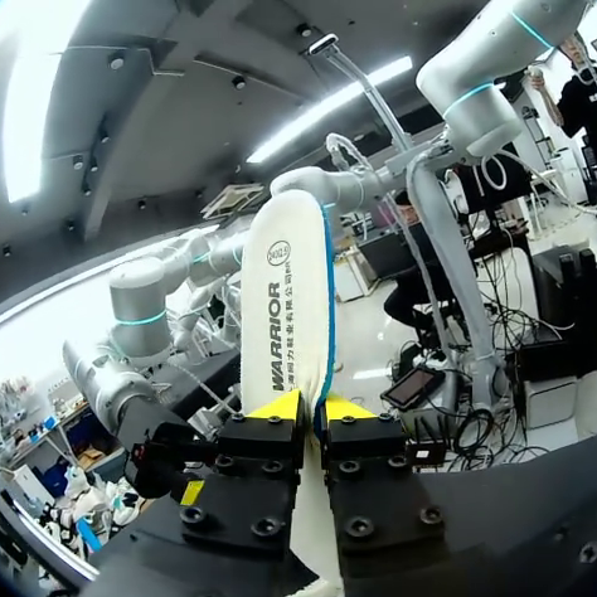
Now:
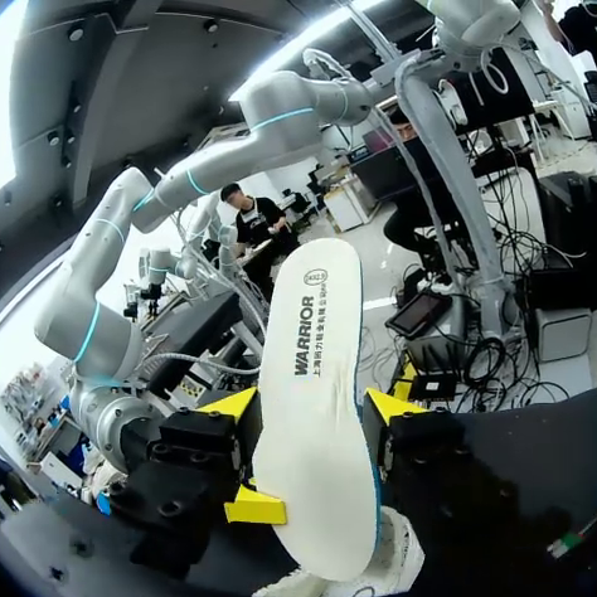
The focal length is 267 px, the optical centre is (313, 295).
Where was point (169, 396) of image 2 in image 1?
hidden
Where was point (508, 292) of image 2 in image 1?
[498, 367]
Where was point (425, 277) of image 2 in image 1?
[420, 353]
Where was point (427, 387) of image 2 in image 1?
[417, 455]
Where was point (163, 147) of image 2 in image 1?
[178, 195]
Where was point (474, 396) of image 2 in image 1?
[462, 462]
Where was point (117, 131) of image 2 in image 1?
[139, 171]
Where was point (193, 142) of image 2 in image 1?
[207, 196]
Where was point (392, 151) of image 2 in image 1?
[398, 237]
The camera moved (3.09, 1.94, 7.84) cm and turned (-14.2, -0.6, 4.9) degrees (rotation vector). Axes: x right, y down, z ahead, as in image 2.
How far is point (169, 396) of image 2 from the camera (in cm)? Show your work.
Match in image 1: hidden, so can't triangulate
Depth by eye ≈ 104.9 cm
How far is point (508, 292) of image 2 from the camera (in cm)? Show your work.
Match in image 1: (498, 367)
Lens distortion: too large to triangulate
Depth by eye ≈ 86.2 cm
